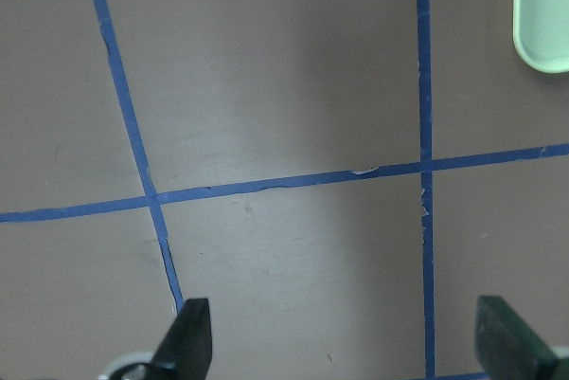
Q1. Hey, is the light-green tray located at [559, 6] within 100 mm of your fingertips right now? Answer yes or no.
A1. no

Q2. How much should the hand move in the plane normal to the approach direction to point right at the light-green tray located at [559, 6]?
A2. right: 173 mm, then up: 145 mm

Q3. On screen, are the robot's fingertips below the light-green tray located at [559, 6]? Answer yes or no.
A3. yes

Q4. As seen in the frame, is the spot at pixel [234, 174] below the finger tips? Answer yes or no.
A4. no

